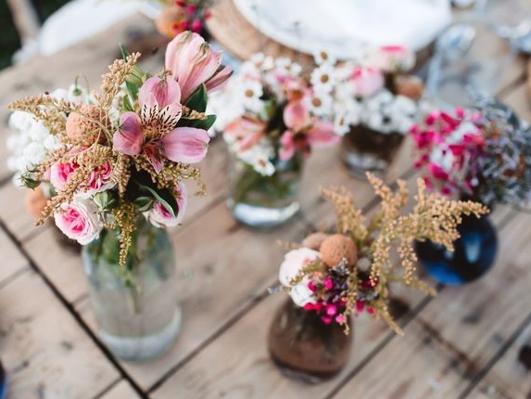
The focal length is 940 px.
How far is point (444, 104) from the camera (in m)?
1.150
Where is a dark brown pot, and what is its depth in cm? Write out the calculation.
Pixel: (307, 344)
Edges: (271, 323), (343, 366)
Size in the image = sqrt((343 - 271)^2 + (366 - 323)^2) = 84 px
True size ≈ 7.7 cm
Distance = focal length * true size / size in the image = 940 * 7.7 / 84 = 86.2 cm
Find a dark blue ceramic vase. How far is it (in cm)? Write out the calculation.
Pixel: (463, 254)
Edges: (427, 272), (496, 234)
Size in the image = sqrt((496 - 427)^2 + (272 - 234)^2) = 79 px
True size ≈ 7.9 cm
Distance = focal length * true size / size in the image = 940 * 7.9 / 79 = 94.0 cm
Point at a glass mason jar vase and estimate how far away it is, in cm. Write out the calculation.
Pixel: (134, 292)
Edges: (116, 231), (144, 359)
Size in the image = sqrt((144 - 116)^2 + (359 - 231)^2) = 131 px
True size ≈ 12.0 cm
Distance = focal length * true size / size in the image = 940 * 12.0 / 131 = 86.1 cm
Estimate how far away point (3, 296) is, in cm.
95.9
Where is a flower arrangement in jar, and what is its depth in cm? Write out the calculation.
Pixel: (129, 185)
Edges: (115, 352), (137, 54)
Size in the image = sqrt((137 - 115)^2 + (352 - 54)^2) = 299 px
True size ≈ 22.7 cm
Distance = focal length * true size / size in the image = 940 * 22.7 / 299 = 71.4 cm
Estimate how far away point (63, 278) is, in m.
0.975
